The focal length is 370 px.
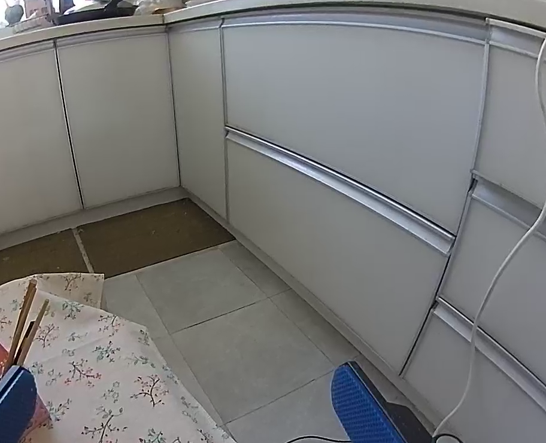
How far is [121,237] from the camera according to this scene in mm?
1224

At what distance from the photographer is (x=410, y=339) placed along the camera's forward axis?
2.106 feet

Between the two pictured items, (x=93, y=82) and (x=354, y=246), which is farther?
(x=93, y=82)

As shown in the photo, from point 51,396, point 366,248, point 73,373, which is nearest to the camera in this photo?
point 51,396

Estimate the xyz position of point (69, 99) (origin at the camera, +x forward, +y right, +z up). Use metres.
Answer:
(1.044, -0.645, 0.429)

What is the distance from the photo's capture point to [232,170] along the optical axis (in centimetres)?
106.8

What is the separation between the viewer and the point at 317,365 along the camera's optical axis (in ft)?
2.61

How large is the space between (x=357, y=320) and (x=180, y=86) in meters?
0.94

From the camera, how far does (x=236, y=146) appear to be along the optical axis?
3.325 ft

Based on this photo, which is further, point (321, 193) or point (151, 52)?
point (151, 52)

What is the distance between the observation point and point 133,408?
0.39 metres

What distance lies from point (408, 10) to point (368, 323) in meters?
0.59

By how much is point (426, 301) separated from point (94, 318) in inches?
21.96

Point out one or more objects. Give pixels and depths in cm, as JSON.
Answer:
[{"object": "holder", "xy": [0, 357], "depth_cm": 33.0}]

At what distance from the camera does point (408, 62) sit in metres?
0.51

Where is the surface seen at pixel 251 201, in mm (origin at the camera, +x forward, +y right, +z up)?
(1028, -58, 55)

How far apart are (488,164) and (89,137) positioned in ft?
3.85

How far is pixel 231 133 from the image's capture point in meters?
1.02
